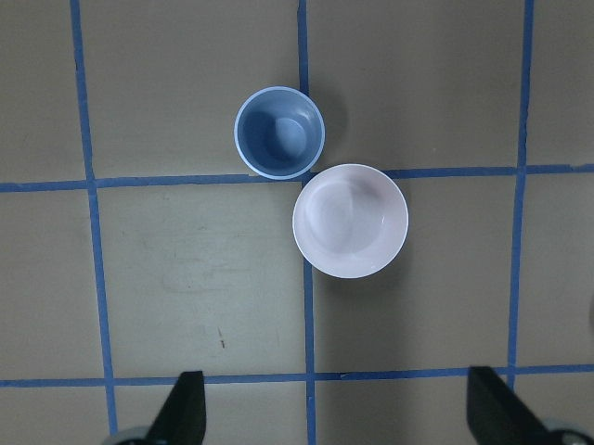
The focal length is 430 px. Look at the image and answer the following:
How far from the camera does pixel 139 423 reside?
523mm

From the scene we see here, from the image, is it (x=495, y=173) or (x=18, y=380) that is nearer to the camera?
(x=495, y=173)

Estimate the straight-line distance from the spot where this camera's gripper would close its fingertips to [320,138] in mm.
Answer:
285

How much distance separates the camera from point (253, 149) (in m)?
0.44

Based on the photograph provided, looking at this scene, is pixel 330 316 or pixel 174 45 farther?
pixel 330 316

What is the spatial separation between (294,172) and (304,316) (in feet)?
0.60

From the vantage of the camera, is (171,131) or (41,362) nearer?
(171,131)

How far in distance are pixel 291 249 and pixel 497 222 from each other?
235 mm

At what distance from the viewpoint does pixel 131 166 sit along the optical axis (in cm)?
47.9

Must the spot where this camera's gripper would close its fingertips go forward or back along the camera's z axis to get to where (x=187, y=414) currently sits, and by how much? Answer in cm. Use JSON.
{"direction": "back", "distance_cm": 3.6}

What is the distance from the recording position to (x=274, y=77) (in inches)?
18.37

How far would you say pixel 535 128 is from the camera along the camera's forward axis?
0.47 meters

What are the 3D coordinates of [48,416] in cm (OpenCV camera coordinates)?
(-30.5, 23.5, 52.2)

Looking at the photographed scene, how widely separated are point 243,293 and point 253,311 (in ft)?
0.08

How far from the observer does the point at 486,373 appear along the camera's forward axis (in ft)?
0.45

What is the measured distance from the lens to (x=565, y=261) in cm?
49.5

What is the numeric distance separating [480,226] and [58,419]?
0.55 metres

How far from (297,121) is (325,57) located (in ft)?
0.24

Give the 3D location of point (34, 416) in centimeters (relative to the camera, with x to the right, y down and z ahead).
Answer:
(-32.2, 23.5, 52.1)

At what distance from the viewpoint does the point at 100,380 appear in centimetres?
51.5

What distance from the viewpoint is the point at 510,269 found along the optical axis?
0.50 metres

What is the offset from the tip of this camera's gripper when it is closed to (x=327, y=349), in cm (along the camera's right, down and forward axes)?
(2.0, 9.2, 35.0)

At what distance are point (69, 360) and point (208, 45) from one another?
0.40 meters

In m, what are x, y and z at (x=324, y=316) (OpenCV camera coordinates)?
(0.029, 0.108, 0.504)

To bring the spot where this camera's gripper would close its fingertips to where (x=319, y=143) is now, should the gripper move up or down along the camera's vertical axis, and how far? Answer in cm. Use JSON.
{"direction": "up", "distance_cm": 13.5}
